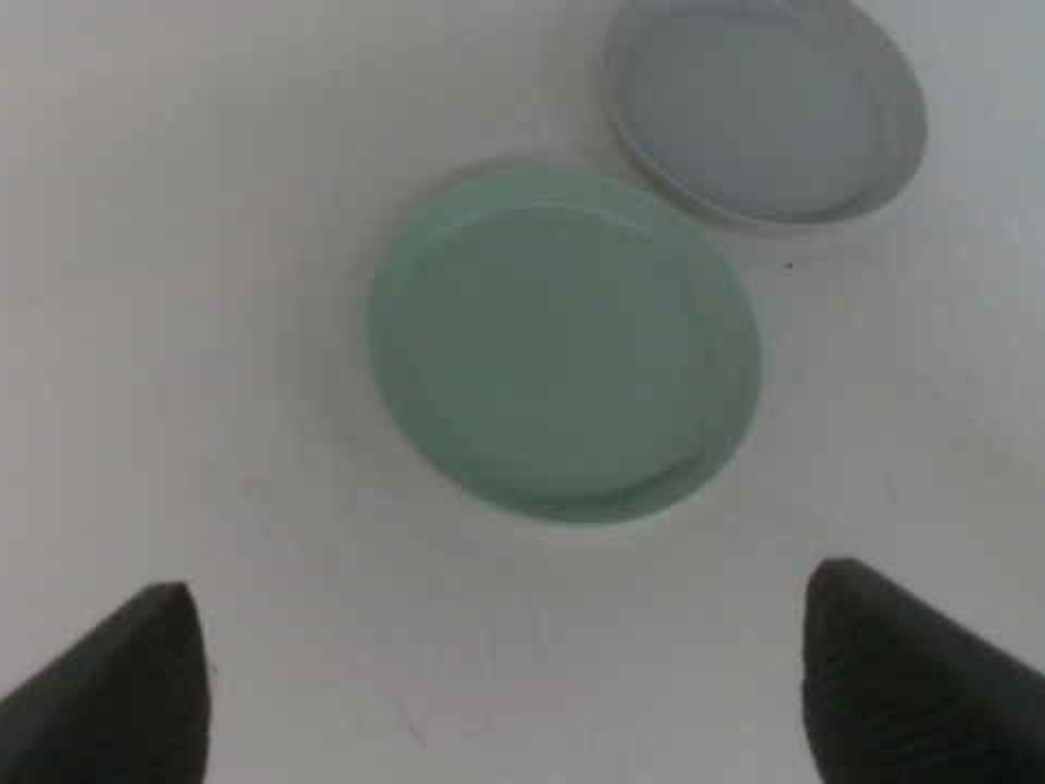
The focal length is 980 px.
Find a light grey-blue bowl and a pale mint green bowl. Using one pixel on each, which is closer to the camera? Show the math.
Light grey-blue bowl: pixel (763, 105), depth ≈ 58.5 cm
Pale mint green bowl: pixel (562, 340), depth ≈ 46.4 cm
Depths: 46.4 < 58.5
Closer to the camera: pale mint green bowl
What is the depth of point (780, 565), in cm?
44.2
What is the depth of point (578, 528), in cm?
42.6
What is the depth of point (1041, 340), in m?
0.53
